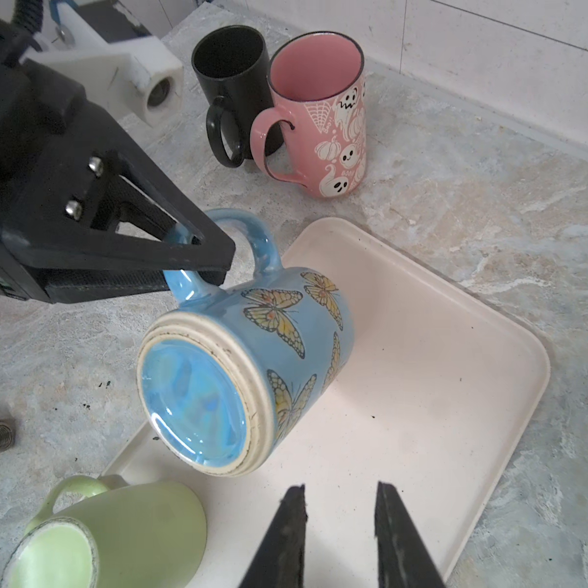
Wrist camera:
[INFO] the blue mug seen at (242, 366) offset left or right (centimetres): 4.0 left
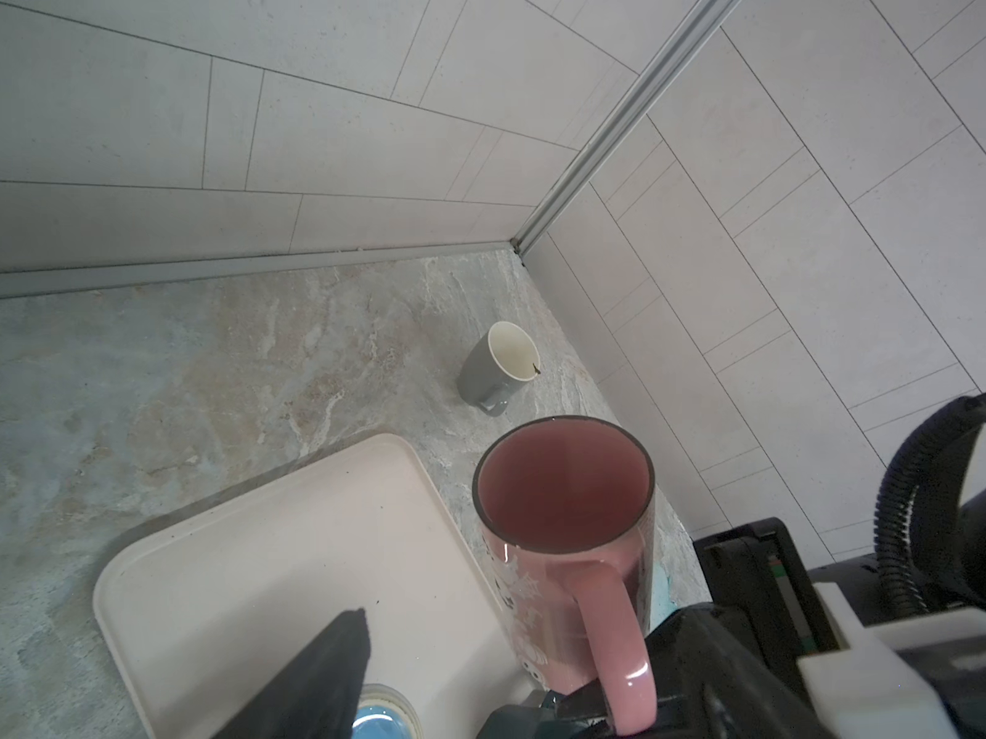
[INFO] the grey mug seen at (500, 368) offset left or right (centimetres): 2.3 left
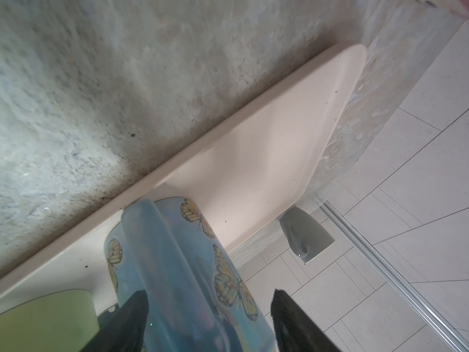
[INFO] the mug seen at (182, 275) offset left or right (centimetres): 1.3 left
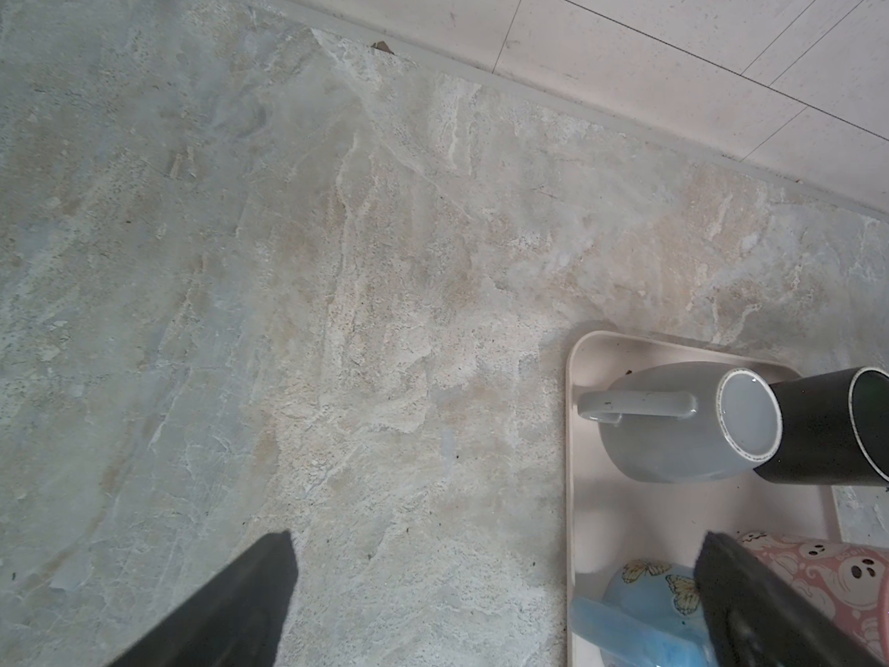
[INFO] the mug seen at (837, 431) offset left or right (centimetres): 25.1 right
